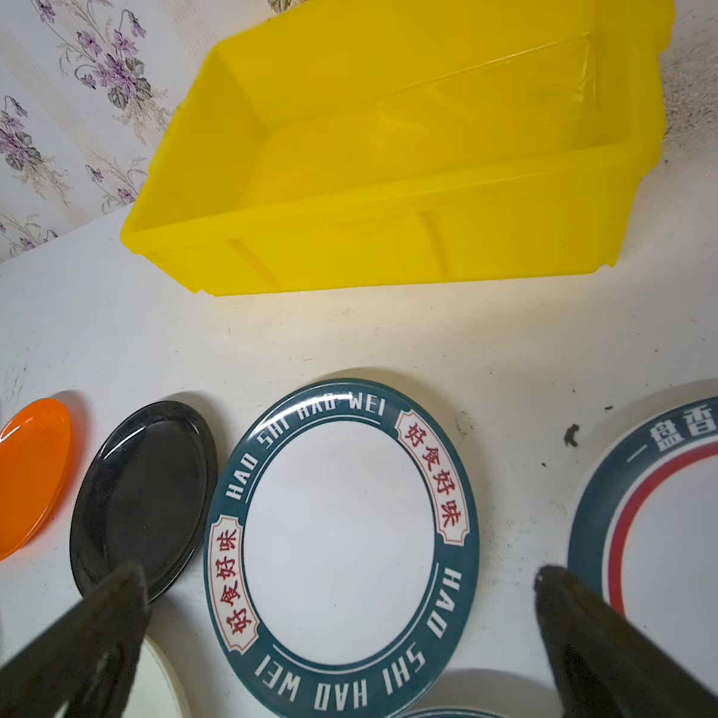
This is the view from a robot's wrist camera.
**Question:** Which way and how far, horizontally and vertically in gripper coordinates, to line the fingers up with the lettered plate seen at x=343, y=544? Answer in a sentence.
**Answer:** The gripper should go 0.6 centimeters right and 12.0 centimeters down.

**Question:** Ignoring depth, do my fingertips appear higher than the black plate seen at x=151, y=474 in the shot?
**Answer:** No.

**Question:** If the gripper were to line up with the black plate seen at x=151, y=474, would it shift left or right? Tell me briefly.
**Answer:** Should be left.

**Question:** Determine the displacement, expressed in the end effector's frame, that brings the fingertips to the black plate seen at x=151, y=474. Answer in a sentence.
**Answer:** The TCP reaches the black plate seen at x=151, y=474 after a tool-frame translation of 15.2 centimeters left, 14.8 centimeters down and 20.0 centimeters forward.

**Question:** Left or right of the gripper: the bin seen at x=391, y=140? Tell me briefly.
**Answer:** Right for the bin seen at x=391, y=140.

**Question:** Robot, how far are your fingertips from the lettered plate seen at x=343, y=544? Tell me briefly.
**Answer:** 16.3 centimeters in a straight line.

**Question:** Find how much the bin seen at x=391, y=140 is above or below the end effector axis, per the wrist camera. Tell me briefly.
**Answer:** Approximately 8.6 centimeters up.

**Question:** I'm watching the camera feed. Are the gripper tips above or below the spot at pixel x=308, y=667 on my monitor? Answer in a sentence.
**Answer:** The gripper tips appear above the spot at pixel x=308, y=667 in the picture.

